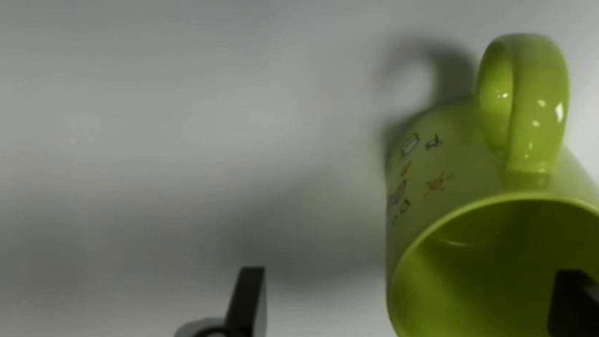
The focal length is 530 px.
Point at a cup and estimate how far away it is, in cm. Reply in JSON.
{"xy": [500, 214], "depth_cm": 26.8}
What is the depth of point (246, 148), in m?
0.274
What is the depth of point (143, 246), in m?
0.315
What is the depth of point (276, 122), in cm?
26.5
